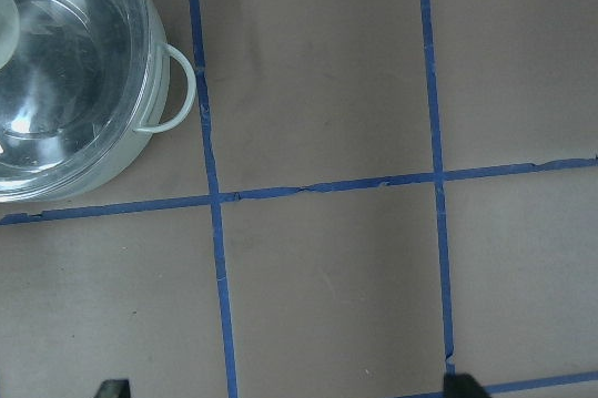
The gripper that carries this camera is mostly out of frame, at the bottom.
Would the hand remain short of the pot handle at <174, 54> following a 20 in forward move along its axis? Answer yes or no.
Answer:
No.
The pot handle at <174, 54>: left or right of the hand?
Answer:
Pretty sure it's left.
